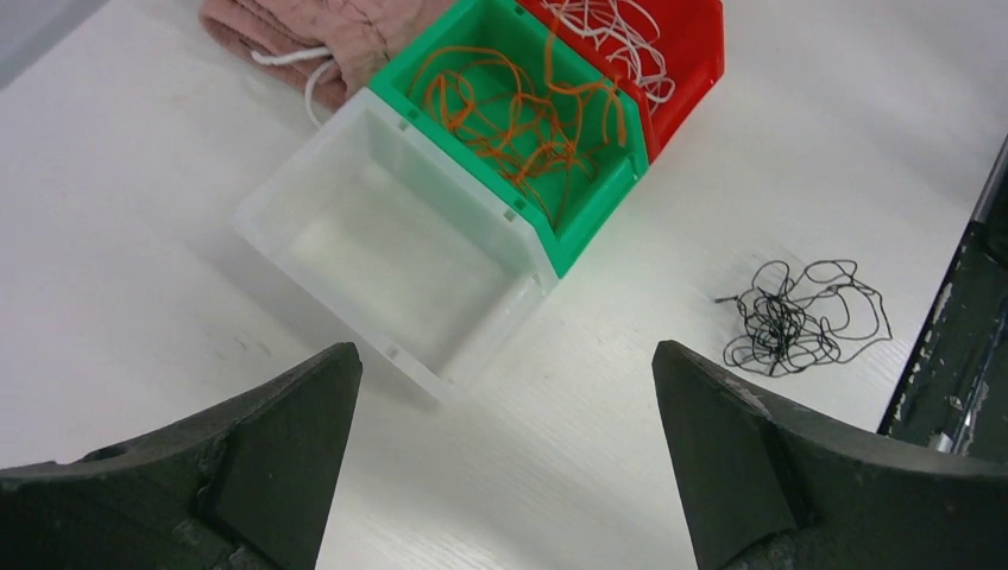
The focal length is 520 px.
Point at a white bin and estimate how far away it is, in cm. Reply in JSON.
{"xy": [372, 219], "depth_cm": 38.7}
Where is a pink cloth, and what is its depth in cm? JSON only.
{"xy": [365, 29], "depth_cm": 35.5}
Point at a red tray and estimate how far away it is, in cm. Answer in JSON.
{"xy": [687, 48], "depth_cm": 42.9}
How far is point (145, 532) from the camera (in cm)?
6.2
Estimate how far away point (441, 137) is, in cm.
32.8
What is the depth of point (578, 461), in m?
0.386
